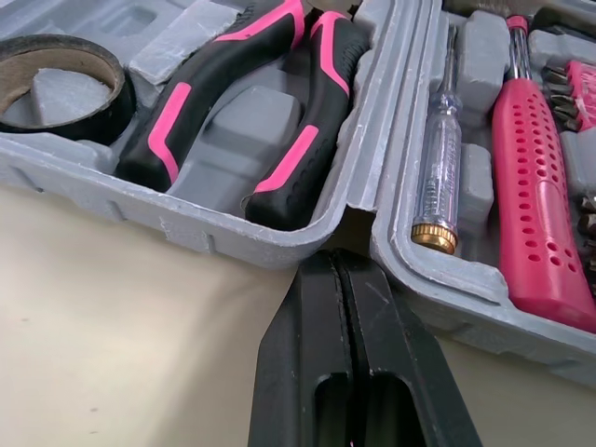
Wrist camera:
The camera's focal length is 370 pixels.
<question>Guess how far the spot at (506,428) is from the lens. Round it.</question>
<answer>3 in.</answer>
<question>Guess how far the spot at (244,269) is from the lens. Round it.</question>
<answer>4 in.</answer>
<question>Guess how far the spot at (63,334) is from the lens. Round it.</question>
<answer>3 in.</answer>
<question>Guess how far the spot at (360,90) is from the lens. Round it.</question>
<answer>5 in.</answer>
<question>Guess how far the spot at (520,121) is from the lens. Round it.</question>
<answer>5 in.</answer>
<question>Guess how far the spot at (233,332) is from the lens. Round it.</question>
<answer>3 in.</answer>
